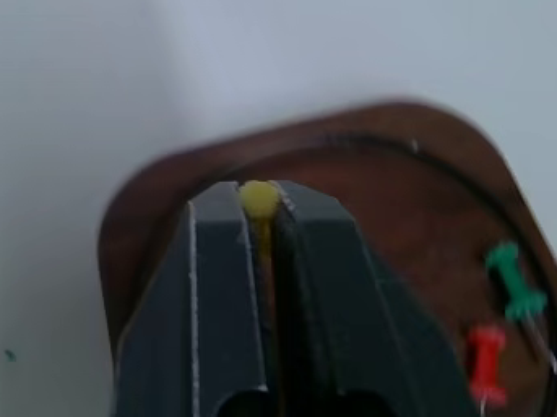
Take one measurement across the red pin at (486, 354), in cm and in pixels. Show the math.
True span ≈ 1.6 cm
Opposite edges: (486, 325), (486, 406)
Span in pixels = 406 - 325 = 81 px
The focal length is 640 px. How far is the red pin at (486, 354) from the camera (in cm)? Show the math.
Distance = focal length * true span / span in pixels = 640 * 1.6 / 81 = 12.6 cm
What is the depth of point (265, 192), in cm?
9.2
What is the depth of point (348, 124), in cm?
16.5
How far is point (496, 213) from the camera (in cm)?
14.7
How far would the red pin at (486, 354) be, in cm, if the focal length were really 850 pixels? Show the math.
Distance = focal length * true span / span in pixels = 850 * 1.6 / 81 = 16.8 cm
